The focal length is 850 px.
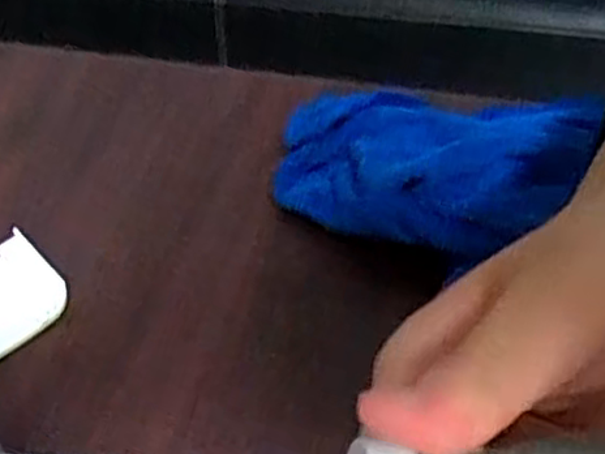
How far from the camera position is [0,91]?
0.631 meters

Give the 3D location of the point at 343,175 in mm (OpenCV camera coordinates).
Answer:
(22, -28, 462)

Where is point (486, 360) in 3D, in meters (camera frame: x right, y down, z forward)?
(0.038, 0.027, 0.174)

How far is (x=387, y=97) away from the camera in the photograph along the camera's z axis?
50.6cm

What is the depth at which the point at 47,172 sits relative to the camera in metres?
0.660

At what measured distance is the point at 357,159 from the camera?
467 mm

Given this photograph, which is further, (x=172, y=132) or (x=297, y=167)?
(x=172, y=132)

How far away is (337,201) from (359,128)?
5.3cm

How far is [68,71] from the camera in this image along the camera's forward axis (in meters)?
0.625

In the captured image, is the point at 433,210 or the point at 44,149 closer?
the point at 433,210

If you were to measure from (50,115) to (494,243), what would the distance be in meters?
0.368

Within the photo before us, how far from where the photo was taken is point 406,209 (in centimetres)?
43.8

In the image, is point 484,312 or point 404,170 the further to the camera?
point 404,170

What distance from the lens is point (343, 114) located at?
1.630 ft

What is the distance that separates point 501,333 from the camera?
179 mm

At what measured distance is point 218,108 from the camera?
63.4cm

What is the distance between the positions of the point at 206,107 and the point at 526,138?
264 mm

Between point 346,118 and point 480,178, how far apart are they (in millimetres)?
94

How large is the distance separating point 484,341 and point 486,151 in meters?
0.283

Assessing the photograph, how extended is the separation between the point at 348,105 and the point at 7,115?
11.25 inches

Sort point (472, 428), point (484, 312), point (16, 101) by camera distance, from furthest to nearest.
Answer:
point (16, 101), point (484, 312), point (472, 428)

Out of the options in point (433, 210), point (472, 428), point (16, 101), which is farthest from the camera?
point (16, 101)

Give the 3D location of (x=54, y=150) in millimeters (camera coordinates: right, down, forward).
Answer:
(-192, -59, 653)
